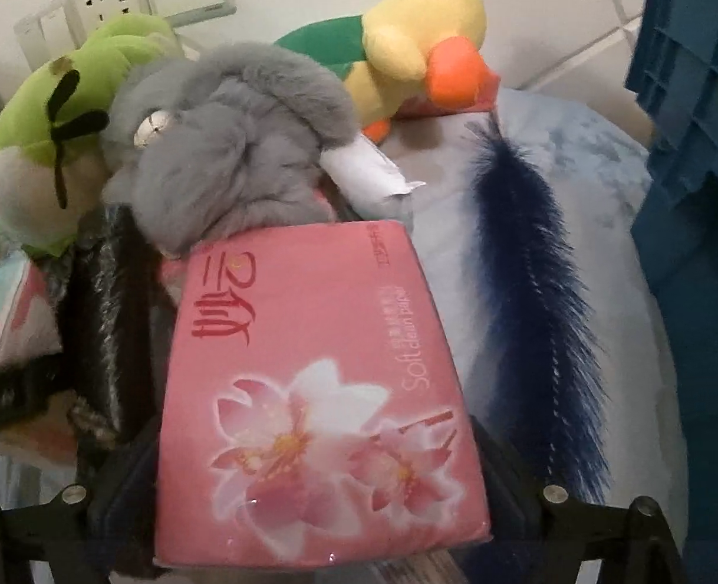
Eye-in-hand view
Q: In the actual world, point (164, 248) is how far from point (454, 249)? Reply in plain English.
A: Estimated: 156 mm.
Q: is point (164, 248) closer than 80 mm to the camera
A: Nope
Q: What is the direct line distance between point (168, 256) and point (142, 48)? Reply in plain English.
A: Looks like 125 mm.
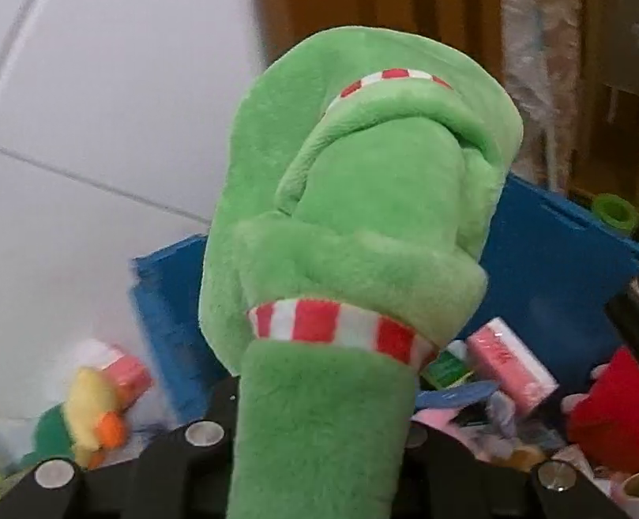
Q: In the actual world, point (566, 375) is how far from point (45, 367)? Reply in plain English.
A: Estimated: 729 mm.
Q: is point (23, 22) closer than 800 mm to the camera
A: Yep
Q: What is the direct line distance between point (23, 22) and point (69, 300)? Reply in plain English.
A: Looks like 395 mm.
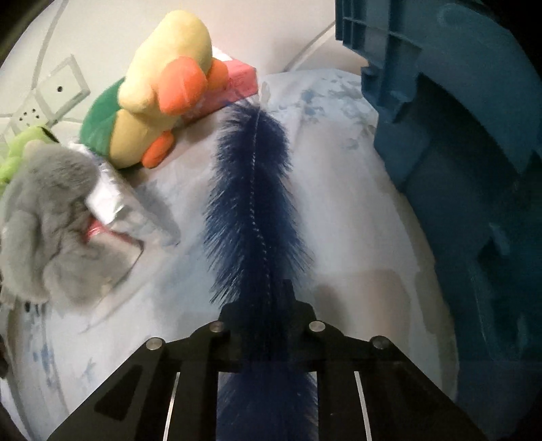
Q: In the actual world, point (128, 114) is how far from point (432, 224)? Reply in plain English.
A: Estimated: 250 mm.
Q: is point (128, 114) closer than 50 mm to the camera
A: Nope
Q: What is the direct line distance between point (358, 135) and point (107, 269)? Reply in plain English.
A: Looks like 256 mm.
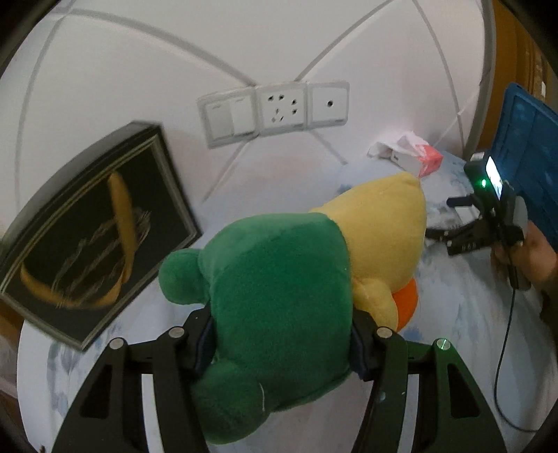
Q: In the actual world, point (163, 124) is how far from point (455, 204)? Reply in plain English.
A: Estimated: 485 mm.
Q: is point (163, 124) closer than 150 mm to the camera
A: Nope
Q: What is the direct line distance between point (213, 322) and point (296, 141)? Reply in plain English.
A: Looks like 340 mm.
